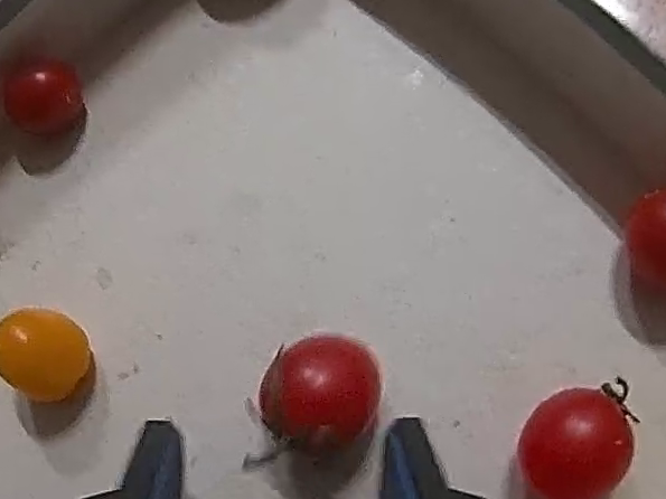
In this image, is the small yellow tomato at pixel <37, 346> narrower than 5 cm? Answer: yes
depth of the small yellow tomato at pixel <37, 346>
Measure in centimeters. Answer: 13.9
